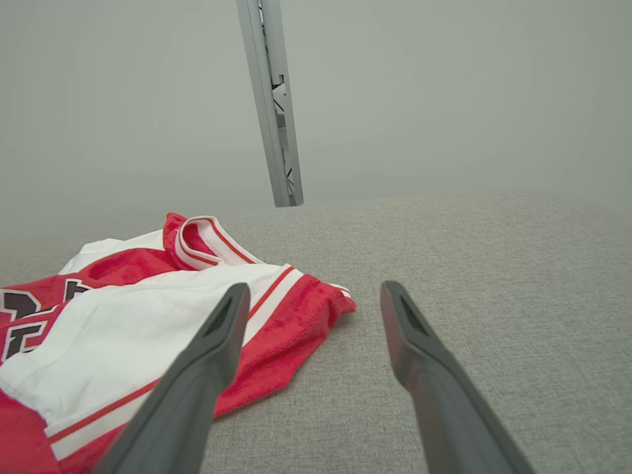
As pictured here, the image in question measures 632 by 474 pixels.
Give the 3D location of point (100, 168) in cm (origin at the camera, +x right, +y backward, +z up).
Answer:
(-44.2, -64.9, 14.1)

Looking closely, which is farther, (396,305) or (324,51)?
(324,51)

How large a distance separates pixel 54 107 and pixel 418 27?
2.227 ft

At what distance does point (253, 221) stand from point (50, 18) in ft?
1.747

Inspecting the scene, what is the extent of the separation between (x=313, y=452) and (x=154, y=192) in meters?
0.654

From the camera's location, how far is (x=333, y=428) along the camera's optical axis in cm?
16.9

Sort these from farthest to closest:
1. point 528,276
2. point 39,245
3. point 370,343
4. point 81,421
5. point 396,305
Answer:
point 39,245 > point 528,276 > point 370,343 > point 81,421 > point 396,305

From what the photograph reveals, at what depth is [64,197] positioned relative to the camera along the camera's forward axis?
0.676m

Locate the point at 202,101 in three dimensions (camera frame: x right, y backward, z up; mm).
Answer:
(-212, -598, 253)

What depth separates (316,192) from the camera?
71.0 centimetres

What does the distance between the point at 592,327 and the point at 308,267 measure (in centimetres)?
20.6

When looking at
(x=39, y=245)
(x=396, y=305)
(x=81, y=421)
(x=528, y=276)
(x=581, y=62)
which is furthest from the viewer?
(x=581, y=62)

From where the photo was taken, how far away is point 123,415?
0.158m

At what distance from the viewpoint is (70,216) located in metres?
0.698

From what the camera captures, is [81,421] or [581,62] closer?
[81,421]

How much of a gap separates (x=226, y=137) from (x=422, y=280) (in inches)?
20.02

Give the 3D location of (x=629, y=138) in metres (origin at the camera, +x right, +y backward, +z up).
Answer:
(0.607, -0.615, 0.191)

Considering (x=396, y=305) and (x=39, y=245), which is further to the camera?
(x=39, y=245)

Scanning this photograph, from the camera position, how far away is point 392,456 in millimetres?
156

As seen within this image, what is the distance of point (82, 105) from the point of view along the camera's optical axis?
590 millimetres

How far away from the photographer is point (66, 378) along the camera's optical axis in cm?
16.4

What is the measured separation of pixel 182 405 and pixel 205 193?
2.198 feet

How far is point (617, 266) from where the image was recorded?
0.266 m
